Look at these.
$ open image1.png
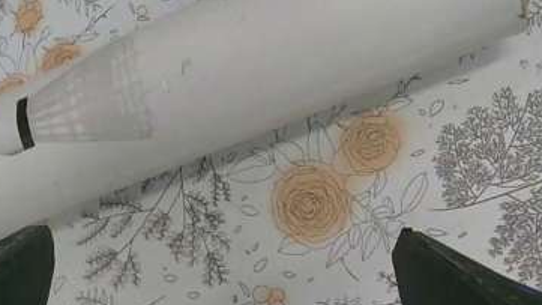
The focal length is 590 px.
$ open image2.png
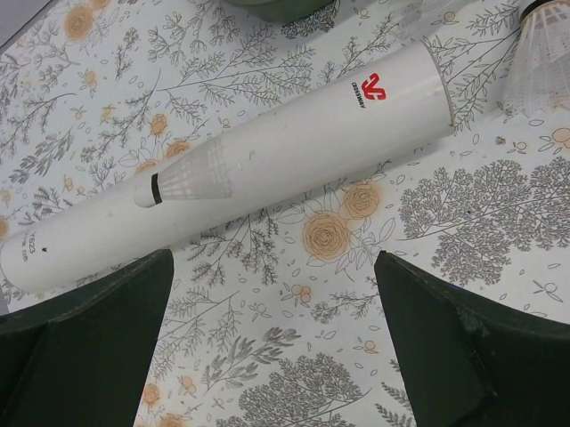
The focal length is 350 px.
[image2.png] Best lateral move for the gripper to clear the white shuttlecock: right.
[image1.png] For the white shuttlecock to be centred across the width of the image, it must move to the right.
